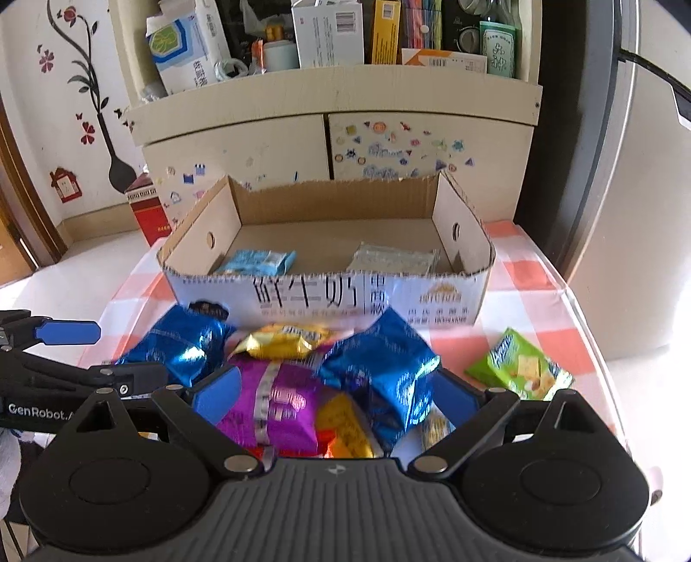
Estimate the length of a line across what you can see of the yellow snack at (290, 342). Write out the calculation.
Actual span ≈ 6.3 cm
Edge pixels: (241, 342), (323, 342)
Apparent span = 323 - 241 = 82 px
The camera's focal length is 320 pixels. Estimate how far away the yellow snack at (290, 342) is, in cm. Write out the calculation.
Depth = focal length * actual span / apparent span = 320 * 6.3 / 82 = 24.6 cm
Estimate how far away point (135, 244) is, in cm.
96.0
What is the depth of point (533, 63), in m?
0.261
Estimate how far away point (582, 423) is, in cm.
6.4
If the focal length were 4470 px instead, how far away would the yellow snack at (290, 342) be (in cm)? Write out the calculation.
Depth = focal length * actual span / apparent span = 4470 * 6.3 / 82 = 343.4 cm
